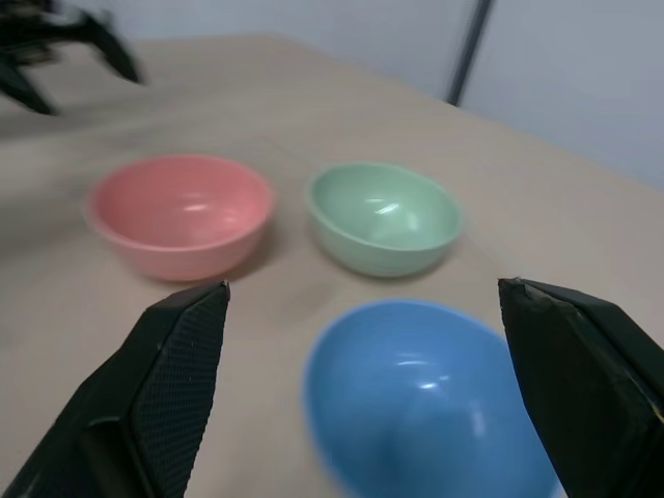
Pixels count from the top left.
Operator: Determine whether the spot at [641, 347] or the blue bowl at pixel [425, 399] is closer to the camera. Answer in a sentence.
Robot: The nearer to the camera, of the spot at [641, 347] and the blue bowl at pixel [425, 399], is the spot at [641, 347].
Operator: For this image, is the spot at [409, 232] less than 200 millimetres away from the camera?
Robot: no
Operator: Checking: how far is the spot at [247, 269] from my camera right now? Report lengths in millimetres. Answer in a sentence.
Robot: The distance from the camera to the spot at [247, 269] is 318 millimetres.
Operator: For this image, determine the depth of the spot at [337, 233]. Report lengths in millimetres. Answer in a sentence.
Robot: The depth at the spot at [337, 233] is 295 millimetres.
